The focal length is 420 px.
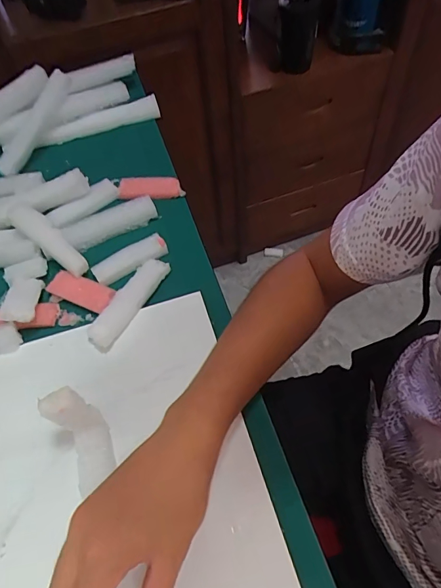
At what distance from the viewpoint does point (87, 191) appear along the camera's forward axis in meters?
0.52

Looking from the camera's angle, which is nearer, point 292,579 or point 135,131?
point 292,579

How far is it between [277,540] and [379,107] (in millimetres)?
990

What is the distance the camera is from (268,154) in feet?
3.45

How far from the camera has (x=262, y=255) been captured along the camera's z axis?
1.38m

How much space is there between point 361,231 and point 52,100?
50.4 cm

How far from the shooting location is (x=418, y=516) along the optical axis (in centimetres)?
37.8

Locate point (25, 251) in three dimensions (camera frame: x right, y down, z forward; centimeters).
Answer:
(-22.3, -4.9, 48.4)

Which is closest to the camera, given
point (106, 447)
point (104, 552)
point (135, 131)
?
point (104, 552)

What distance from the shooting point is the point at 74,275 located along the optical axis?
0.47 meters

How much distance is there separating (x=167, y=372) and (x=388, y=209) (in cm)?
24.1

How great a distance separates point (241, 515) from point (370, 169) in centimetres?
111.0

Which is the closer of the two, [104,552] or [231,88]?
[104,552]

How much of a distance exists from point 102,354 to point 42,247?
155 mm

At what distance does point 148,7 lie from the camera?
71.4cm

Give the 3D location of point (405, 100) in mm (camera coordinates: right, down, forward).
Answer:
(446, -468, 1018)

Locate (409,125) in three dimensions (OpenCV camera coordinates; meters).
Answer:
(0.494, -0.441, 1.105)

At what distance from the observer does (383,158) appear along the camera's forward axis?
3.862ft

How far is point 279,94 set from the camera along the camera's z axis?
93.9 centimetres

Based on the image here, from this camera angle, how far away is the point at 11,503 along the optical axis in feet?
1.15

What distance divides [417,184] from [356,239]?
69 mm

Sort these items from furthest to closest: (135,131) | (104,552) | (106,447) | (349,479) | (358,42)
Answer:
(358,42) → (135,131) → (349,479) → (106,447) → (104,552)

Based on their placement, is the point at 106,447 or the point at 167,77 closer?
the point at 106,447
